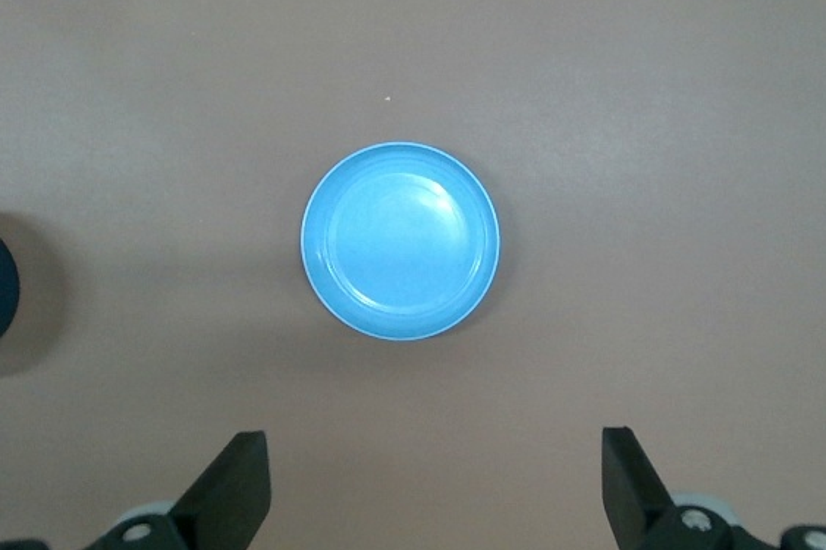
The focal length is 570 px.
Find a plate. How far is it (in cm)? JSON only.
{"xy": [399, 233], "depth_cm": 57.5}
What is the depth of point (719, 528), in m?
0.101
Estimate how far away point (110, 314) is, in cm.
59.4
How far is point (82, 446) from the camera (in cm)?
60.3
